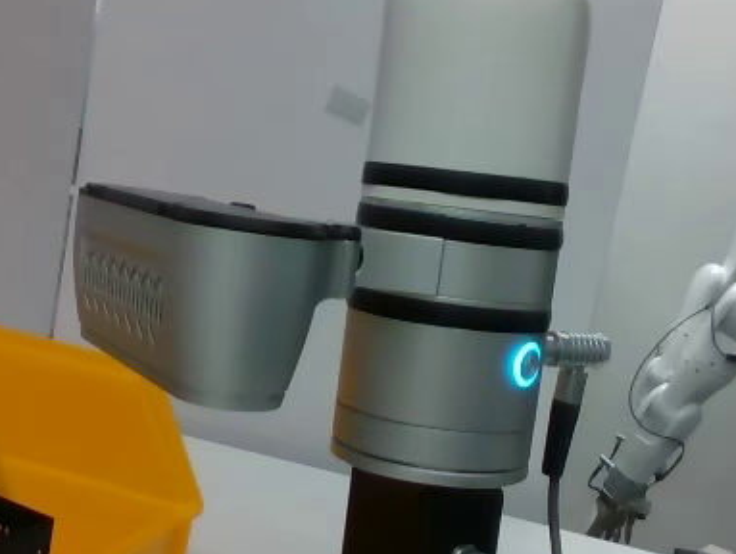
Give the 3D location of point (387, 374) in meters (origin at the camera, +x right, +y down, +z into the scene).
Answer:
(0.005, 0.028, 0.331)

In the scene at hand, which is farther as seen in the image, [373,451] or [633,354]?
[633,354]

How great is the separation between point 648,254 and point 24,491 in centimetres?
219.8

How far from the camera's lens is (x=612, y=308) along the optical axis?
2.63 meters

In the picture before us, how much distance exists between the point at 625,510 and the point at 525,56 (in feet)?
6.12

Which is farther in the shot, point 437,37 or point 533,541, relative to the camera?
point 533,541

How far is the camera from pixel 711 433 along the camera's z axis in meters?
2.61

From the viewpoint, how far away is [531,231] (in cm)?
33.0

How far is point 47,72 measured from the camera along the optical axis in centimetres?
83.4

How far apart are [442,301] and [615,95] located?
1.779 ft

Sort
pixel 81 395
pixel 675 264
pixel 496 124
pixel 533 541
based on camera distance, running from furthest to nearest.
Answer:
pixel 675 264 → pixel 533 541 → pixel 81 395 → pixel 496 124

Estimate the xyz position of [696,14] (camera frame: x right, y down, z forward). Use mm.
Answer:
(694, -554, 2531)

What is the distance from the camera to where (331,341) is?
877 millimetres

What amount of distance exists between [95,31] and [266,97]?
14.1cm

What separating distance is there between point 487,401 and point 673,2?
7.800 feet

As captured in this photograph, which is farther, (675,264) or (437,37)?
(675,264)

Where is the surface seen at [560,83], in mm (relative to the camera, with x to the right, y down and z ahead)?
(54, -54, 334)

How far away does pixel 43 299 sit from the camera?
0.89 metres

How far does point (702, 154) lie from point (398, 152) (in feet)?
7.69

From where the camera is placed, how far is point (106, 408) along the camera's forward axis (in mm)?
544

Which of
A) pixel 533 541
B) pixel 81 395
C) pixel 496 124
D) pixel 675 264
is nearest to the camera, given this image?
pixel 496 124

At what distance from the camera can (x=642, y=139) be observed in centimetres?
258.1

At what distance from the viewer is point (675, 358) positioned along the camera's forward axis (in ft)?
6.71
